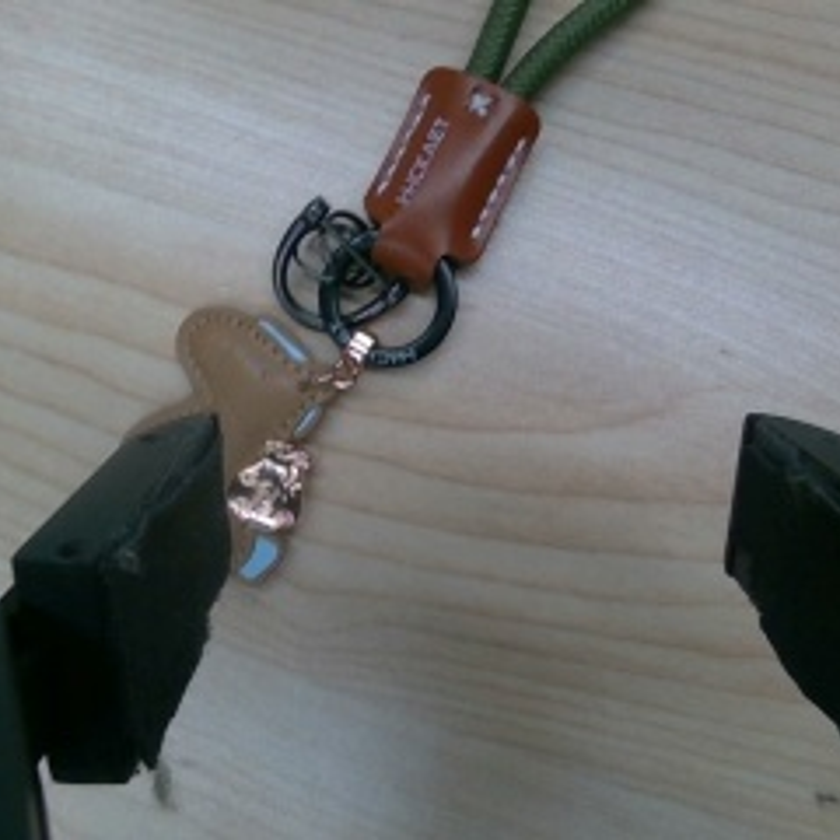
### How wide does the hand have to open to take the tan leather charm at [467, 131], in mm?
24 millimeters.

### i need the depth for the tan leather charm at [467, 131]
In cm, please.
14.3 centimeters.

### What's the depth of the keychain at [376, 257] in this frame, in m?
0.148 meters.

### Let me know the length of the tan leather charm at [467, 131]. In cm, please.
3.9 centimeters.

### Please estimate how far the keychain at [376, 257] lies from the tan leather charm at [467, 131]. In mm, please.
29 millimeters.

